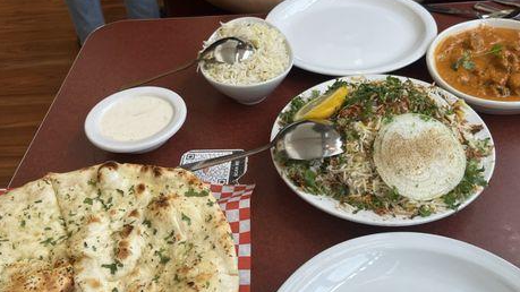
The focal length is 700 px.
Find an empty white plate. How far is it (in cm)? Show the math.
Position in the image: (352, 29)
Edge pixels: (266, 18), (434, 34)
Span in pixels = √((434 − 266)² + (34 − 18)²) = 169 px
Physical span ≈ 25.4 cm
Depth = focal length × physical span / span in pixels = 700 × 25.4 / 169 = 105.2 cm
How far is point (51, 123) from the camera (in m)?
0.92
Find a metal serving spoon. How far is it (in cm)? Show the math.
Position in the image: (291, 144)
Edge pixels: (182, 165), (340, 135)
Span in pixels = √((340 − 182)² + (165 − 135)²) = 161 px
Physical span ≈ 18.6 cm
Depth = focal length × physical span / span in pixels = 700 × 18.6 / 161 = 80.9 cm
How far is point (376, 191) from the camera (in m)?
0.77
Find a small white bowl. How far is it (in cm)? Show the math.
Position in the image: (146, 140)
Edge pixels: (85, 131), (185, 110)
Span in pixels = √((185 − 85)² + (131 − 110)²) = 102 px
Physical span ≈ 12.3 cm
Depth = focal length × physical span / span in pixels = 700 × 12.3 / 102 = 84.4 cm
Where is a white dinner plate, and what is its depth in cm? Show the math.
Position in the image: (371, 215)
Edge pixels: (284, 179), (493, 149)
Span in pixels = √((493 − 284)² + (179 − 149)²) = 211 px
Physical span ≈ 22.8 cm
Depth = focal length × physical span / span in pixels = 700 × 22.8 / 211 = 75.6 cm
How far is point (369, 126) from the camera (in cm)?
83.6
